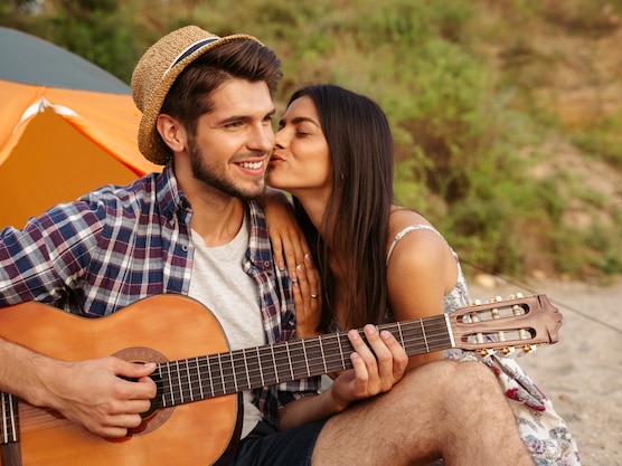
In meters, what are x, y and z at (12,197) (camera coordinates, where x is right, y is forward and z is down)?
(-1.64, 3.79, -0.20)

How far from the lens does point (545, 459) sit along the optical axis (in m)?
1.95

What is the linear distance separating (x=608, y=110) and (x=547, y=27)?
206 cm

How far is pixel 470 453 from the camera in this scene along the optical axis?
1.65 meters

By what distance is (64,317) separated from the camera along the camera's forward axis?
2.03 meters

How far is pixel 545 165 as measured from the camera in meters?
8.62

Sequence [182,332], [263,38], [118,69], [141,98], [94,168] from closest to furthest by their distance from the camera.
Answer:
1. [182,332]
2. [141,98]
3. [94,168]
4. [118,69]
5. [263,38]

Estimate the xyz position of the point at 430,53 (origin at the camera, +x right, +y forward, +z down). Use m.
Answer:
(1.50, 8.63, -2.26)

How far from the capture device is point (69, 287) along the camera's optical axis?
2.12 meters

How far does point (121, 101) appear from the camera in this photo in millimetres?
3824

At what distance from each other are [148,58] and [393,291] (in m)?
1.14

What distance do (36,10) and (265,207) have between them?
6596 millimetres

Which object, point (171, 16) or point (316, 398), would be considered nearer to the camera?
point (316, 398)

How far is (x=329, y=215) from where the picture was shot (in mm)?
2353

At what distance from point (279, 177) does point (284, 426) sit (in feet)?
2.76

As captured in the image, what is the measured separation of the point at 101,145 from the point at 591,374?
121 inches

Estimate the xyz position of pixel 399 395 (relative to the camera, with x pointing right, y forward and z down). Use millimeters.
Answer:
(236, 1828, 431)

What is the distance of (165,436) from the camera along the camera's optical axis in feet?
6.29

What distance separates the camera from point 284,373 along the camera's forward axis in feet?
6.23

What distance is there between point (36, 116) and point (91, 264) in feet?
6.43

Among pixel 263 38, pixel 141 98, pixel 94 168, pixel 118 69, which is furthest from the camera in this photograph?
pixel 263 38

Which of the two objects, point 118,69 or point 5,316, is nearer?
point 5,316

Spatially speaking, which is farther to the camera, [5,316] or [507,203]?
[507,203]
